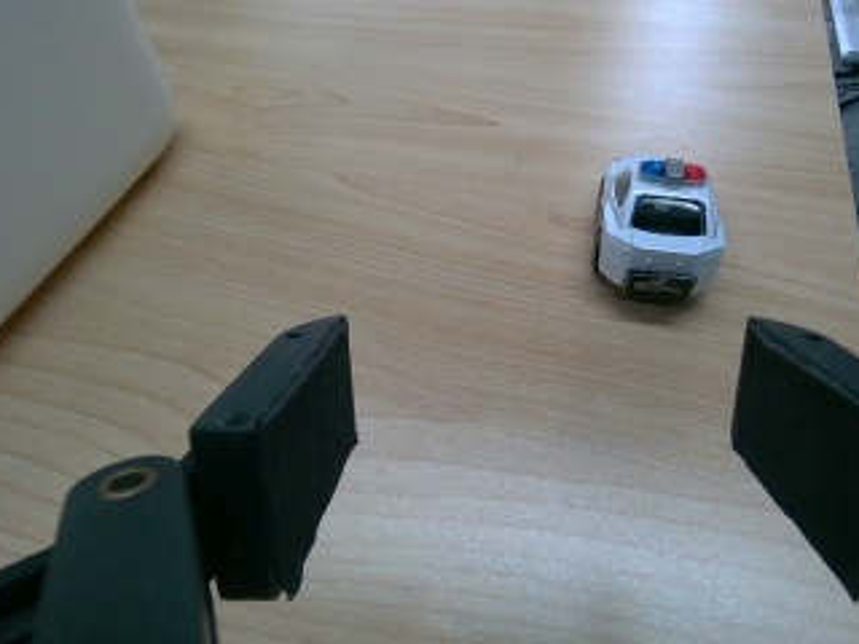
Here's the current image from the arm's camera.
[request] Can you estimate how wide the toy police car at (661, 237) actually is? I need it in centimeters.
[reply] 3.9 cm
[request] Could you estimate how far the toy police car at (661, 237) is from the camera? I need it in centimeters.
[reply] 18.4 cm
